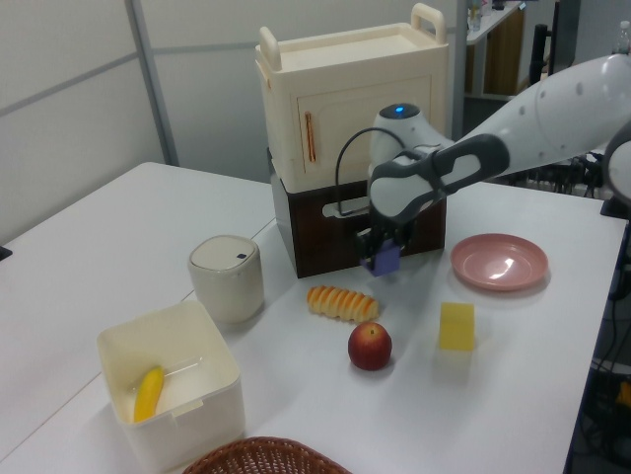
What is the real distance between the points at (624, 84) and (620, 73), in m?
0.014
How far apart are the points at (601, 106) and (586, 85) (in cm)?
3.2
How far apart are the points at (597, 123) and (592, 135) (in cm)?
2.0
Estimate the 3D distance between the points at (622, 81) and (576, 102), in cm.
5.3
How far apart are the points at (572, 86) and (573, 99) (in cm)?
1.6
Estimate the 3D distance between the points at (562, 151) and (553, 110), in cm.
5.9
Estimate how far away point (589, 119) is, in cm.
71.2
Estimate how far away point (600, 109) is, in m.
0.698
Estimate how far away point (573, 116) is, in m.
0.722
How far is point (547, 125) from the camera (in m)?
0.751
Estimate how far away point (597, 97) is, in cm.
69.5
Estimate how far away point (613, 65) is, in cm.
69.2
